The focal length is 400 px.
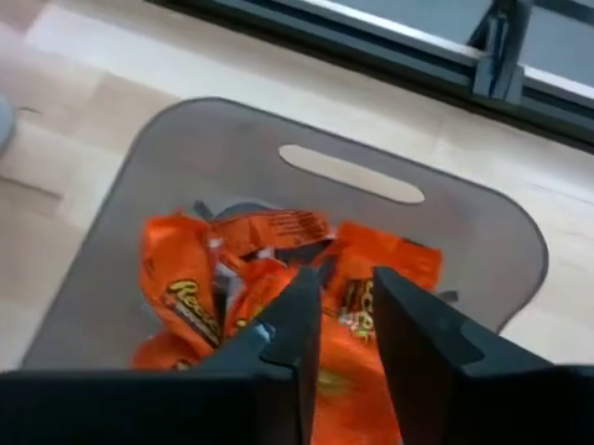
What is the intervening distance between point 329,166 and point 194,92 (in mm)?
110

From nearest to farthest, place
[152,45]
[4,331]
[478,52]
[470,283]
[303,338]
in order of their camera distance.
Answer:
[303,338] → [470,283] → [4,331] → [478,52] → [152,45]

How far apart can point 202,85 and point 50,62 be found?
89mm

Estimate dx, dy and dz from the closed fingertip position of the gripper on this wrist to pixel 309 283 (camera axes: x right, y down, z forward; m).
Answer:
(-0.013, -0.004, -0.017)

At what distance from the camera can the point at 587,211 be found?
212mm

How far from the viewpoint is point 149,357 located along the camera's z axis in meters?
0.168

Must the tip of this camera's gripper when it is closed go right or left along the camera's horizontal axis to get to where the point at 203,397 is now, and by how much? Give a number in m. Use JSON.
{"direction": "left", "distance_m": 0.024}

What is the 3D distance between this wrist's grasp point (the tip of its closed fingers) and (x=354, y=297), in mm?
62

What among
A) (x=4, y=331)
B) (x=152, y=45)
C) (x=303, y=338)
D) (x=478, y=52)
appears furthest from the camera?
(x=152, y=45)

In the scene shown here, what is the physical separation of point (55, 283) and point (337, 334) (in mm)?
143

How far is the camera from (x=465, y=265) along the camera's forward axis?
0.174 meters

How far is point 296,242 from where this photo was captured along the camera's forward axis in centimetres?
18.8

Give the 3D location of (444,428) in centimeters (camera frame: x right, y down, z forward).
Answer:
(2.4, 3.3, 6.4)

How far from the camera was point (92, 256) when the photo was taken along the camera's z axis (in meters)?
0.208

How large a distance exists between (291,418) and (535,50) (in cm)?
119.1

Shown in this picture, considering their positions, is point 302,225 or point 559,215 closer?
point 302,225

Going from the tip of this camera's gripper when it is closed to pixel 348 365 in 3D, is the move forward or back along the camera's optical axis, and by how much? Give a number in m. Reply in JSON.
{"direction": "forward", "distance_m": 0.045}

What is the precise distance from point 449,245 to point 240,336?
0.433ft

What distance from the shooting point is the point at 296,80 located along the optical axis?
23.3 centimetres

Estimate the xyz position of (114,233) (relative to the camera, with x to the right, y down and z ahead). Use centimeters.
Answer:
(-9.3, 0.5, 21.1)

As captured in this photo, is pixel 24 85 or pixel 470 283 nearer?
pixel 470 283

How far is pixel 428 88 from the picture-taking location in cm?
22.6

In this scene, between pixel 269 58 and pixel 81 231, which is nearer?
pixel 81 231

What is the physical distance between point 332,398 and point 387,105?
158 millimetres

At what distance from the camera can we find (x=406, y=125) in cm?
22.3

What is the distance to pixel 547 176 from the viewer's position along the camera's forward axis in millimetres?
217

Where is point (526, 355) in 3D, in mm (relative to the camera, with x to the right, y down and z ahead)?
(36, 21, 61)
